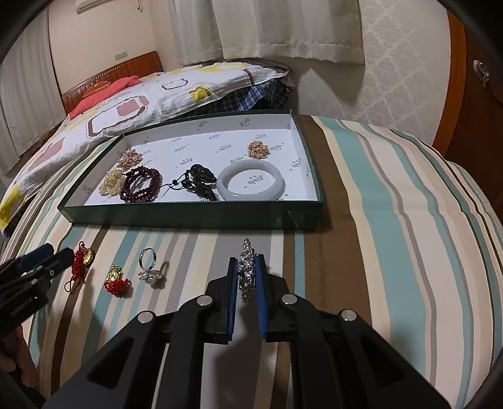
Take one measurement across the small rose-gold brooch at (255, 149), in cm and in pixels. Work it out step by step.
True span ≈ 2.9 cm
Endpoints: (247, 149), (269, 149)
Span in pixels = 269 - 247 = 22 px
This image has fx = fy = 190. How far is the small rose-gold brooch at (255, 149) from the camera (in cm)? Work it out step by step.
Distance from the camera = focal length * true span / span in pixels = 190 * 2.9 / 22 = 25.0 cm
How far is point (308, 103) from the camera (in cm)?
79.3
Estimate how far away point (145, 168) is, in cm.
23.7
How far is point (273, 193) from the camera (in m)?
0.187
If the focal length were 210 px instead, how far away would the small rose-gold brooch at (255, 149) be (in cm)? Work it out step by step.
Distance from the camera = focal length * true span / span in pixels = 210 * 2.9 / 22 = 27.7 cm
